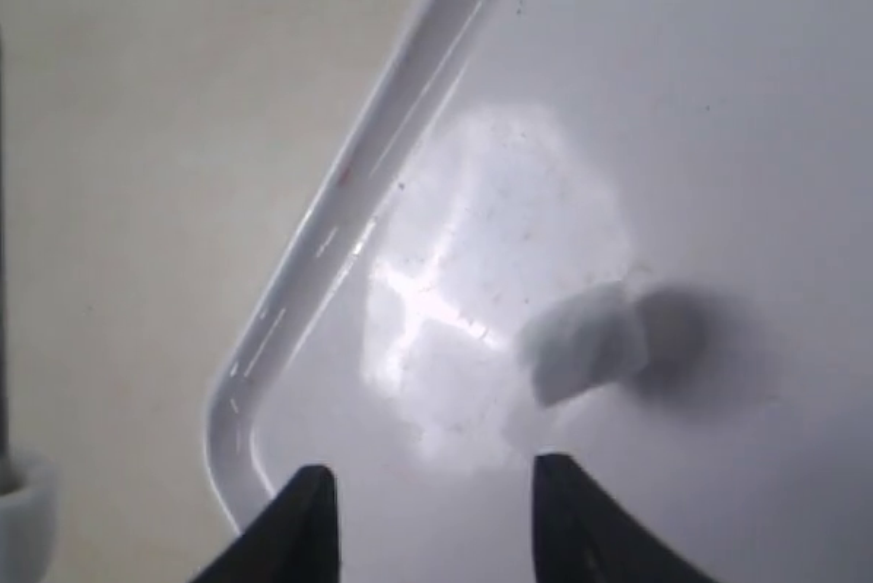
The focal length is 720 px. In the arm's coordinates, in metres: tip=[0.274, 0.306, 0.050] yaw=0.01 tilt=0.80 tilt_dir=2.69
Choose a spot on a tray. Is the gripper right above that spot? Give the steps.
Tray: pixel (689, 152)
Going straight down, the gripper lands at: (611, 461)
Offset right in the image ≈ 0.016 m
Offset up in the image ≈ 0.070 m
Image right, in the arm's axes = (cos(yaw), sin(yaw)) = (cos(0.01), sin(0.01)) = (1.000, 0.010)
Image up, in the arm's axes = (-sin(yaw), cos(yaw)) = (-0.010, 1.000)
Move = offset right × image right + offset up × image up = 0.016 × (1.000, 0.010) + 0.070 × (-0.010, 1.000) = (0.015, 0.070) m
Target = tip + move = (0.274, 0.306) + (0.015, 0.070) = (0.289, 0.376) m
Length of the move = √(0.015² + 0.070²) = 0.072 m
Lined up (within 0.02 m)? 0.072 ≥ 0.02, so no
